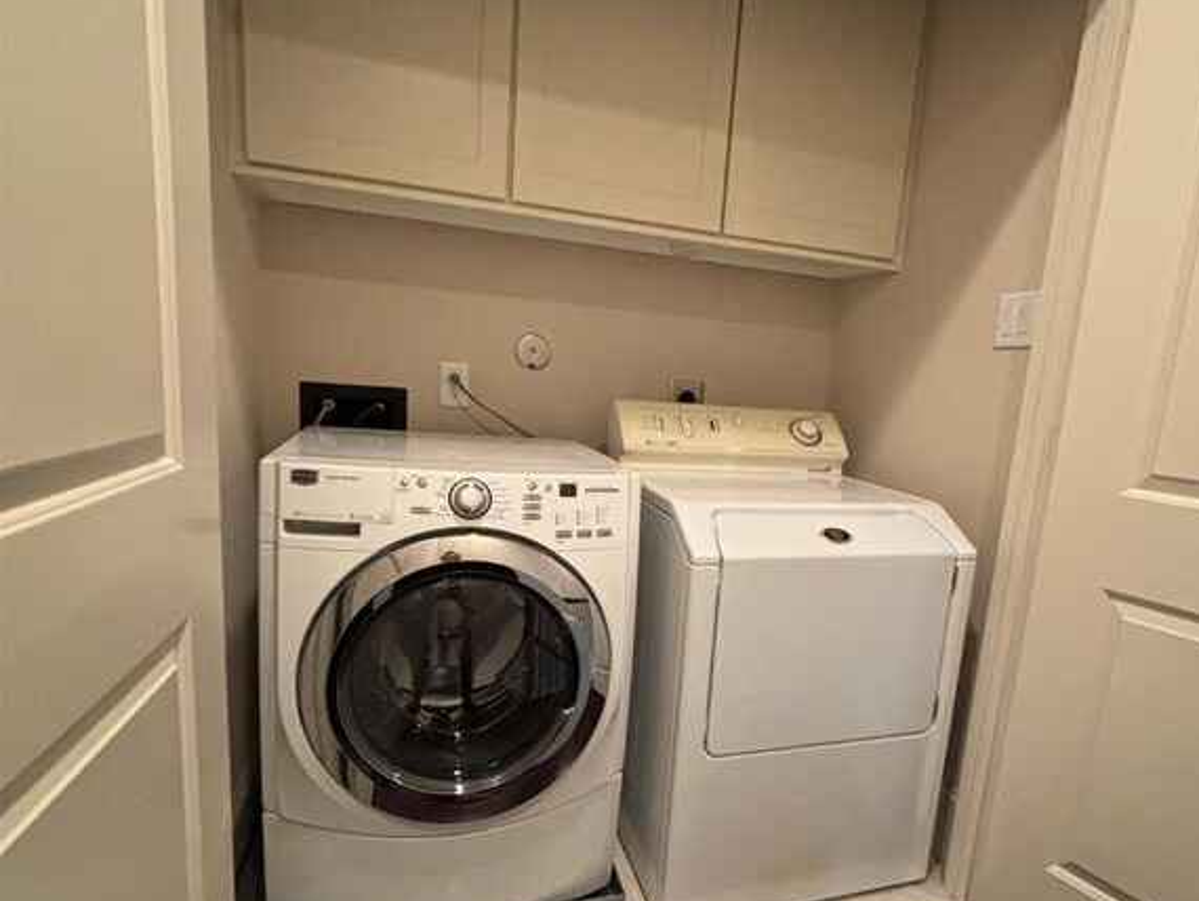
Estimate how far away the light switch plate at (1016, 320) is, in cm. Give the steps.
Opposite edges: (1019, 291), (1011, 350)
Real size ≈ 13.3 cm
Size in the image = √((1019 - 1011)² + (350 - 291)²) = 60 px
Focal length ≈ 700 px
Distance = focal length × real size / size in the image = 700 × 13.3 / 60 = 155.2 cm
